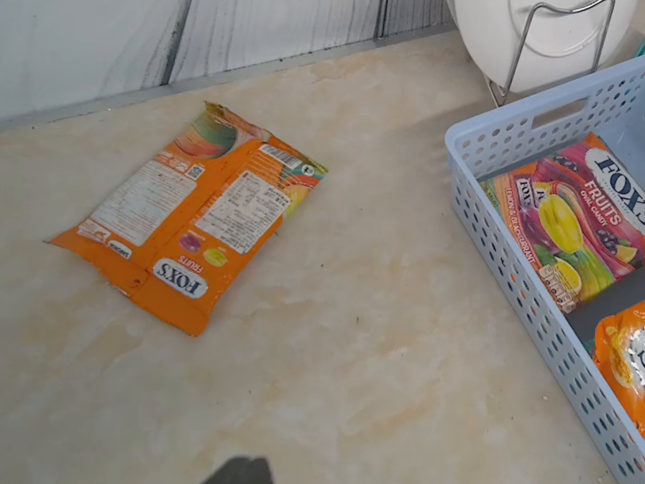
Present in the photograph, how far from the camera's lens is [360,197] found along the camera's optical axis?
446 millimetres

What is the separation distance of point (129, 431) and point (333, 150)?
9.82 inches

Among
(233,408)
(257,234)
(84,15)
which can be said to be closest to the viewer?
(233,408)

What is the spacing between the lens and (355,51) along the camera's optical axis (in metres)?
0.54

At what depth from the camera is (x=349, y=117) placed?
1.604 feet

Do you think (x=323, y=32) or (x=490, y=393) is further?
(x=323, y=32)

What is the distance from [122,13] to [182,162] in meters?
0.14

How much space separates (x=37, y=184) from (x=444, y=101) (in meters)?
0.36

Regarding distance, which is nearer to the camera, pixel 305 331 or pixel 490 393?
pixel 490 393

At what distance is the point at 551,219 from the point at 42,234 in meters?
0.41

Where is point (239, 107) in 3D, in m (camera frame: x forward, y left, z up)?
(0.509, 0.074, 0.123)

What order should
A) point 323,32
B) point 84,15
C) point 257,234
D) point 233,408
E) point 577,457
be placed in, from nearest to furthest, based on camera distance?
point 577,457
point 233,408
point 257,234
point 84,15
point 323,32

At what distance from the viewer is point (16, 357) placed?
425mm

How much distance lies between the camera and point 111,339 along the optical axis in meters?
0.42

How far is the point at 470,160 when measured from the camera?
394mm

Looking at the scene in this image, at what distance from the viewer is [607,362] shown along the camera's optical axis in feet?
0.96

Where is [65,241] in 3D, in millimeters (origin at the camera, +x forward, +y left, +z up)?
(446, 180, 4)

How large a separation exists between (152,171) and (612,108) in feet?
1.38

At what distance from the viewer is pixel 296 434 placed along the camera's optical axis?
0.37 metres

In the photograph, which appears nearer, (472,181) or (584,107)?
(472,181)

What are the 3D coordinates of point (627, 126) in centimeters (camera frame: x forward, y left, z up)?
(43.3, -31.6, 11.1)

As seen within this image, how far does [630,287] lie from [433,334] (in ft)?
0.58

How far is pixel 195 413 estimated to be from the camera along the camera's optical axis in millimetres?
386
